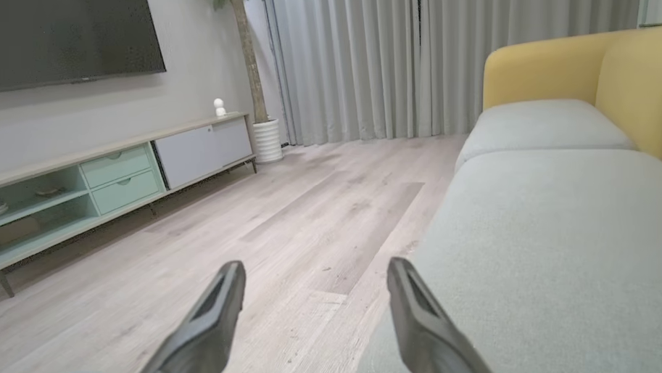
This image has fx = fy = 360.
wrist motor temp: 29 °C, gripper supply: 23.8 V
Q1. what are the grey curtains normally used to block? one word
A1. Light

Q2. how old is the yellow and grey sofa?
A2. can't tell from the photo

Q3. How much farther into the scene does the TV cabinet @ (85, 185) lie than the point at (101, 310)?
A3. ~0.52 m

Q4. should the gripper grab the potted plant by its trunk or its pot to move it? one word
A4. Pot

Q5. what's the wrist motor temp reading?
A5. 29 °C

